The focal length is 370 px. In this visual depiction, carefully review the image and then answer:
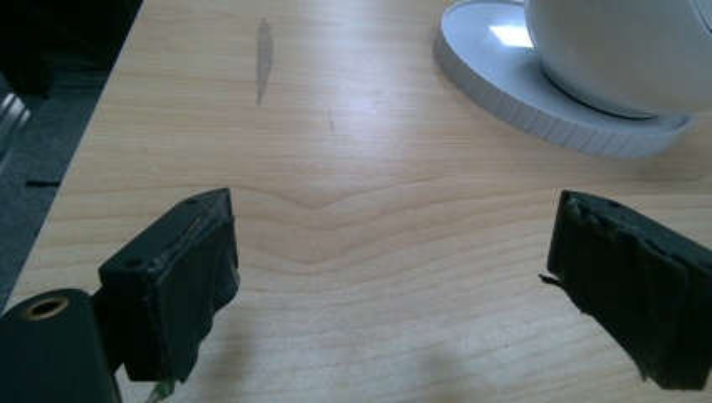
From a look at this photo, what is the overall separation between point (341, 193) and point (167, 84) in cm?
10.7

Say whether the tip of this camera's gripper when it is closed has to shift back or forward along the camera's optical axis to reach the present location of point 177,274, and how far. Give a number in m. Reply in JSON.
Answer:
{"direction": "back", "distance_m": 0.048}

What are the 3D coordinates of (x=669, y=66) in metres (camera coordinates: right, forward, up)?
(0.139, 0.160, 0.060)

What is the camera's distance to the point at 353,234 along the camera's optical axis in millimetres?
139

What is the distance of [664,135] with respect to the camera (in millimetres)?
201

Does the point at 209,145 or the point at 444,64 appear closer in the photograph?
the point at 209,145

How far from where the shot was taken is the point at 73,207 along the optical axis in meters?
0.127

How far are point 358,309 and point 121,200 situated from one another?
9.4 cm

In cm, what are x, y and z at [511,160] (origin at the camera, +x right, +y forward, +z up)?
(7.8, 18.4, 2.1)

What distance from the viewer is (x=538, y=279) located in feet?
0.455

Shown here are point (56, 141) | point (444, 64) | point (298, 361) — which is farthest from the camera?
point (56, 141)

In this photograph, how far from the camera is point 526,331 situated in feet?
0.406

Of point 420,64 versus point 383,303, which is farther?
point 420,64

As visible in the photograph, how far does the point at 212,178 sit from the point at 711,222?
0.234 metres

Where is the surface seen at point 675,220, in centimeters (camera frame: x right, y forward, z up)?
(15.4, 17.4, -0.9)

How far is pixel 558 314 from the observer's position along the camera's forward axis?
5.12 inches

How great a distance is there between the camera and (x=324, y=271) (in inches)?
4.98

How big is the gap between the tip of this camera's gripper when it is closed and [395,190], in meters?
0.046

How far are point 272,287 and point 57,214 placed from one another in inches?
3.11

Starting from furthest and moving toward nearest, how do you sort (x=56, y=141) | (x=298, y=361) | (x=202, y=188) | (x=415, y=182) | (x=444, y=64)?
(x=56, y=141) → (x=444, y=64) → (x=415, y=182) → (x=202, y=188) → (x=298, y=361)

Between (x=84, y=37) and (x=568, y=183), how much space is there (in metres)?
1.532

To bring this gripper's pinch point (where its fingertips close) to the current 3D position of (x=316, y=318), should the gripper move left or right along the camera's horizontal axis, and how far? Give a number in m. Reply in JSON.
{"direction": "left", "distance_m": 0.022}

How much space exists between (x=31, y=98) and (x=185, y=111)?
4.537 ft

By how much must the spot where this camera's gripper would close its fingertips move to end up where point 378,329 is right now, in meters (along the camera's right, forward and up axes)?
(-0.002, 0.002, -0.033)

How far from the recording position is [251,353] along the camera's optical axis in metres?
0.105

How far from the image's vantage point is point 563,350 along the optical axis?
0.121 meters
